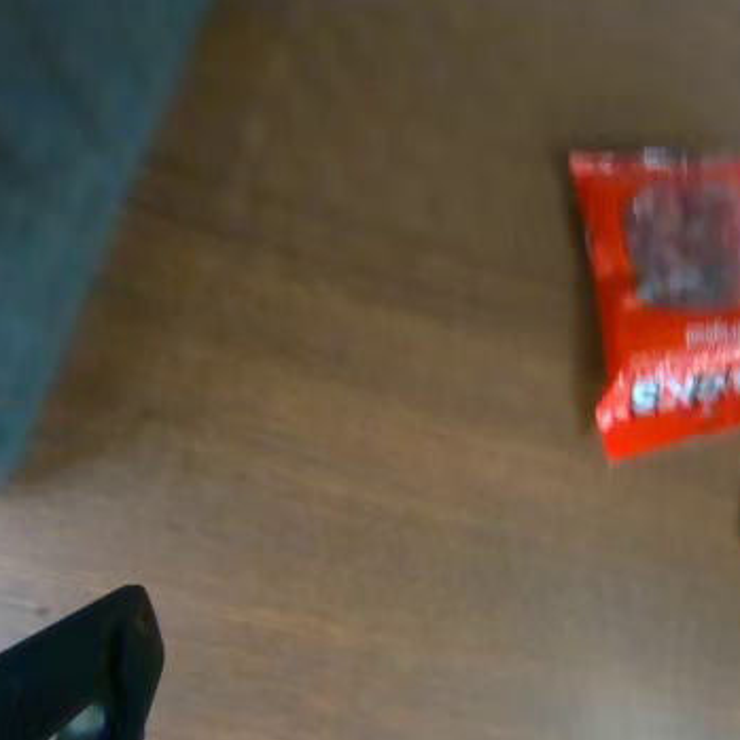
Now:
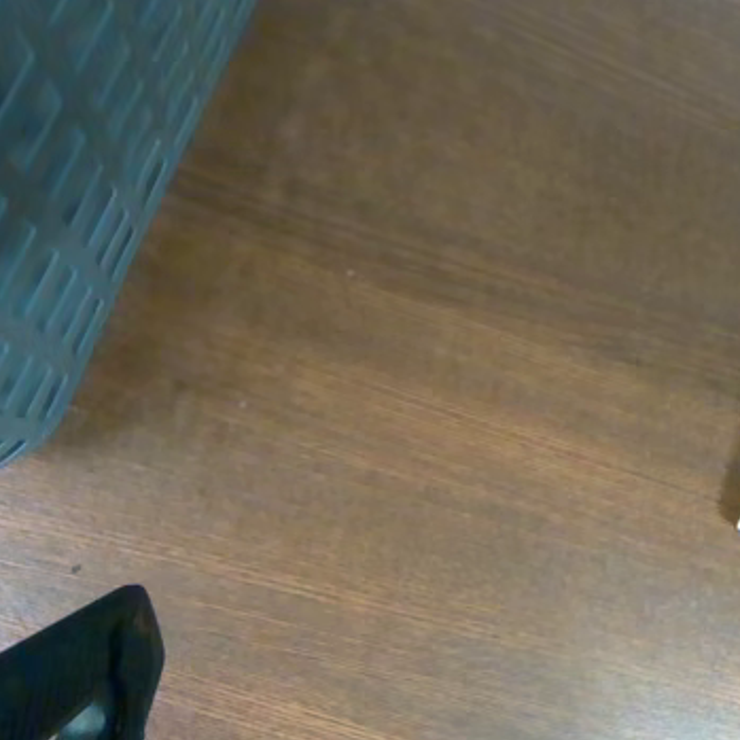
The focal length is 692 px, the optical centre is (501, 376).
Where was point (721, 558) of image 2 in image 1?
[722, 575]
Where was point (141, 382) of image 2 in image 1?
[102, 412]
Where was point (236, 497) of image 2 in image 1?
[208, 530]
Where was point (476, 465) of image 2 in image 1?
[460, 486]
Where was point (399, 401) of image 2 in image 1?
[377, 422]
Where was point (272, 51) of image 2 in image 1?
[230, 45]
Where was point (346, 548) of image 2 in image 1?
[326, 579]
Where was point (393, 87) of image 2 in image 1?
[362, 80]
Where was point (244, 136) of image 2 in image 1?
[203, 141]
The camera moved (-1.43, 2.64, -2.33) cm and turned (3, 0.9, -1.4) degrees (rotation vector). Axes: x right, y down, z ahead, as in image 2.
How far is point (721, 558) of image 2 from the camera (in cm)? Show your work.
Same point in image 1: (722, 575)
Lens distortion: small
Corrected for the turn = (722, 575) rotated by (-3, -0.9, 1.4) degrees = (708, 619)
Disparity in y = 619 − 558 = 61 px
Pixels from centre = 619 − 376 = 243 px
Depth = (focal length × move down − pixels from centre × move ahead) ÷ disparity = (692 × 2.64 − 243 × (-2.33)) ÷ 61 = (1826.88 − (-566.19)) ÷ 61 = 2393.07 ÷ 61 = 39.2 cm
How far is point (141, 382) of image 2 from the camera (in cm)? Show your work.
Same point in image 1: (102, 412)
Lens distortion: small
Corrected for the turn = (102, 412) rotated by (-3, -0.9, 1.4) degrees = (85, 439)
Disparity in y = 439 − 382 = 57 px
Pixels from centre = 439 − 376 = 63 px
Depth = (focal length × move down − pixels from centre × move ahead) ÷ disparity = (692 × 2.64 − 63 × (-2.33)) ÷ 57 = (1826.88 − (-146.79)) ÷ 57 = 1973.67 ÷ 57 = 34.6 cm
